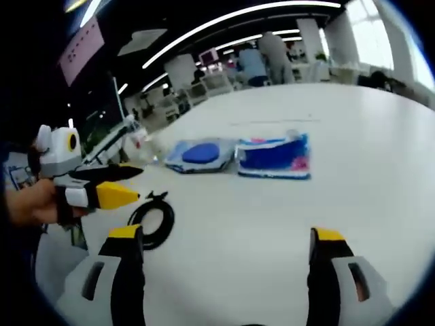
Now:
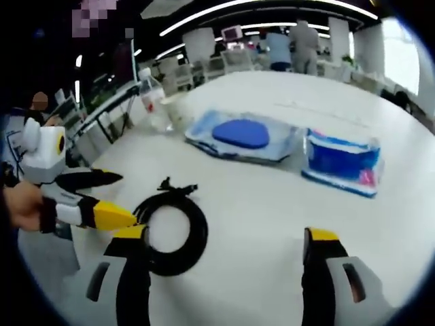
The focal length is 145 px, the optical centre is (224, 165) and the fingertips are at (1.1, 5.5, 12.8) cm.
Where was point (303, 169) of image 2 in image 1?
[238, 169]
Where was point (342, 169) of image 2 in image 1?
[271, 162]
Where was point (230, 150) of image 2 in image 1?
[190, 167]
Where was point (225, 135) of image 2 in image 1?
[188, 157]
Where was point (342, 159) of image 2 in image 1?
[267, 155]
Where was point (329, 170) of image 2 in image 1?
[260, 165]
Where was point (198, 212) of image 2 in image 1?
[169, 210]
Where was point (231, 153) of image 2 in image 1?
[190, 169]
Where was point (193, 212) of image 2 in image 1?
[166, 211]
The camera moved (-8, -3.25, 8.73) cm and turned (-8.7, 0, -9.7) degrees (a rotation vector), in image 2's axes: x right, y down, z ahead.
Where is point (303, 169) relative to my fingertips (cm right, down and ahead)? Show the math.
Match in image 1: (238, 169)
Lens distortion: too large to triangulate
Depth: about 17.6 cm
Right of the camera: about 10.8 cm
Down from the camera: about 0.5 cm
From the fingertips = (right, down, depth) - fingertips = (10.8, 0.5, 17.6) - (1.1, 5.5, 12.8) = (9.7, -5.0, 4.8) cm
Between the fingers? no
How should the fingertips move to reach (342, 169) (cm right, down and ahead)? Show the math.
Match in image 1: (271, 162)
Lens distortion: too large to triangulate
Depth: about 15.2 cm
Right of the camera: about 16.6 cm
Down from the camera: about 0.5 cm
From the fingertips = (right, down, depth) - fingertips = (16.6, 0.5, 15.2) - (1.1, 5.5, 12.8) = (15.5, -5.0, 2.4) cm
Between the fingers? no
